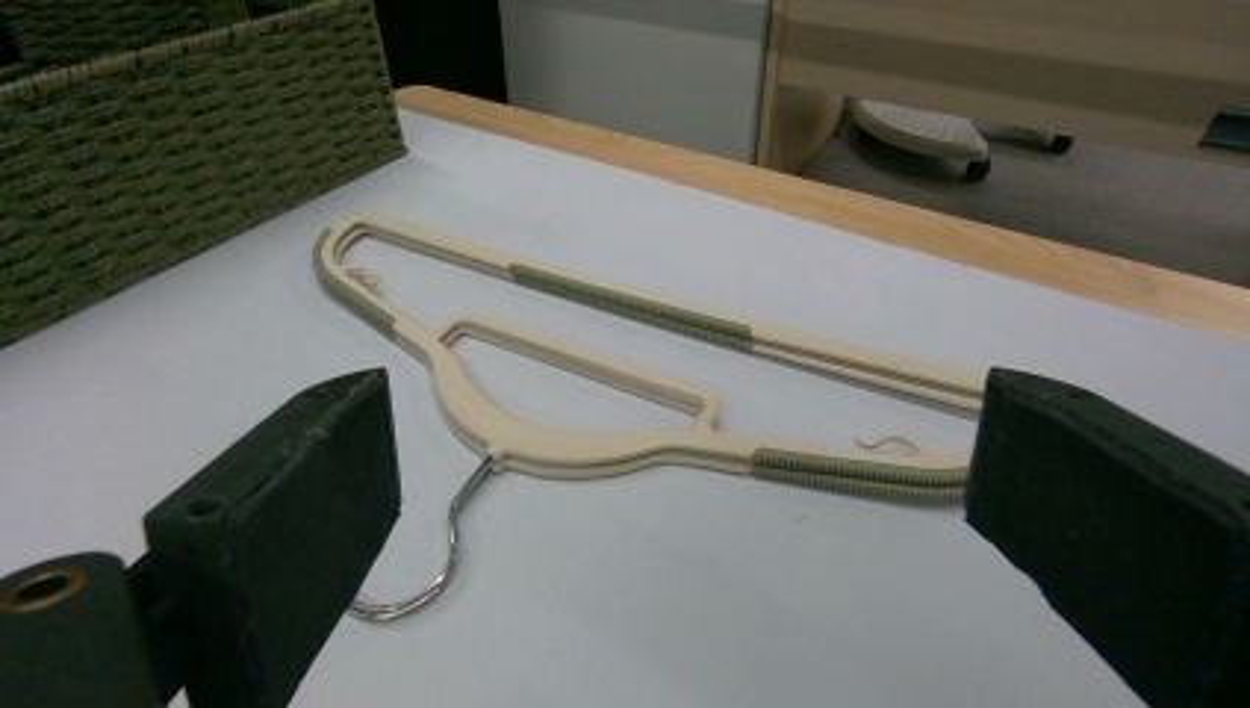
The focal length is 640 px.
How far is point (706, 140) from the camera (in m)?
1.596
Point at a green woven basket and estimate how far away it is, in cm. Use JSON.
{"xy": [172, 140], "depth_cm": 38.4}
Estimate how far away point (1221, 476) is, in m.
0.064
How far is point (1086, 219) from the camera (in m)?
1.547
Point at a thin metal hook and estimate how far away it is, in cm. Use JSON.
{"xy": [369, 612], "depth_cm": 23.0}
